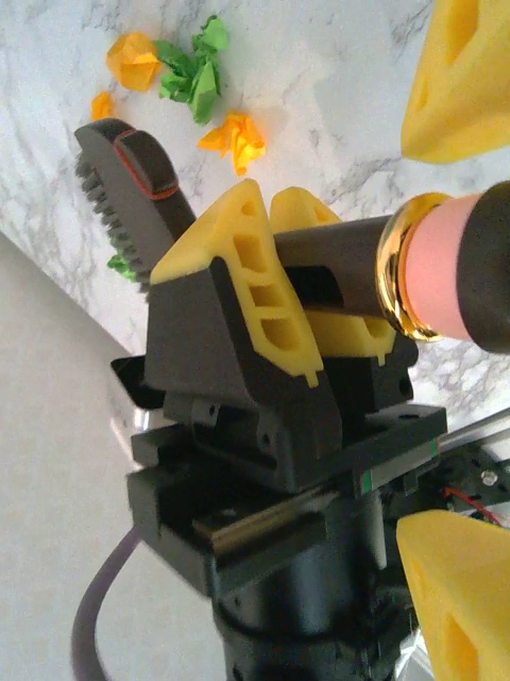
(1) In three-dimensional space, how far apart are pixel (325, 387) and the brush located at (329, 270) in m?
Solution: 0.028
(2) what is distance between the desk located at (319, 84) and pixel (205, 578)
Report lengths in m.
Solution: 0.326
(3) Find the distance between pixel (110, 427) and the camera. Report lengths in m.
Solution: 0.660
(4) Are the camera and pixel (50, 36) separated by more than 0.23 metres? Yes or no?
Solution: Yes.
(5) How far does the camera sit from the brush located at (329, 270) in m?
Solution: 0.099
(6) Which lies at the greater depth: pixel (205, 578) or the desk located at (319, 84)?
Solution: desk located at (319, 84)
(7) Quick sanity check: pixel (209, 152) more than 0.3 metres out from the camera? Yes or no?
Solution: Yes.
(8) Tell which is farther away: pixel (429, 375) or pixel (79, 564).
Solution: pixel (79, 564)
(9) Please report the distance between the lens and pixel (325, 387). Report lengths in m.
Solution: 0.102
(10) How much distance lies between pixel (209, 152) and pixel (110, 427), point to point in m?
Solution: 0.456
